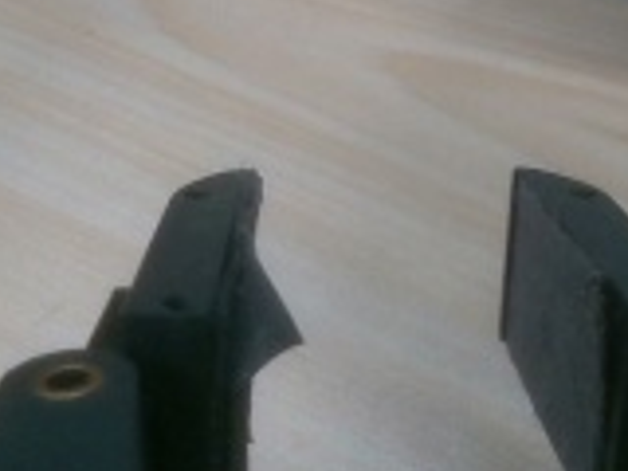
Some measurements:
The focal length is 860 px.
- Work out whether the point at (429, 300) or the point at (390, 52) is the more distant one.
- The point at (390, 52).
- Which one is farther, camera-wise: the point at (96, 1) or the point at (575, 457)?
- The point at (96, 1).
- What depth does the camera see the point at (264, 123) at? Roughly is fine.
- 176 mm.
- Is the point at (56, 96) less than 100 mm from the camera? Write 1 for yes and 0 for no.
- 0
